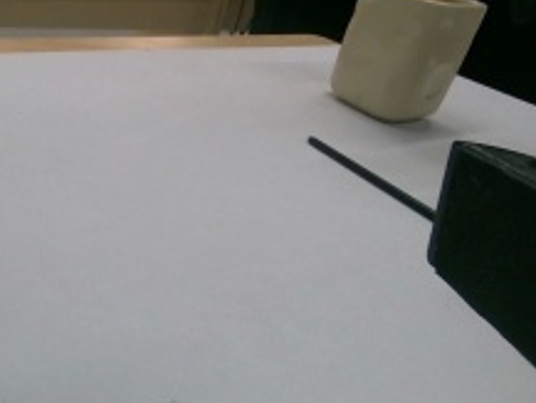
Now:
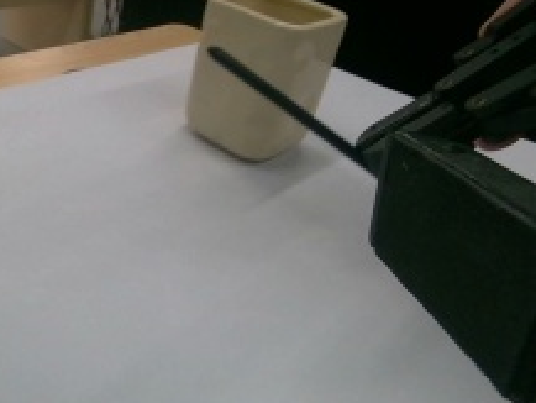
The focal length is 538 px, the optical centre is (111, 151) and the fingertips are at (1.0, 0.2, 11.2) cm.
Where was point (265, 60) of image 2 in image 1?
[409, 33]
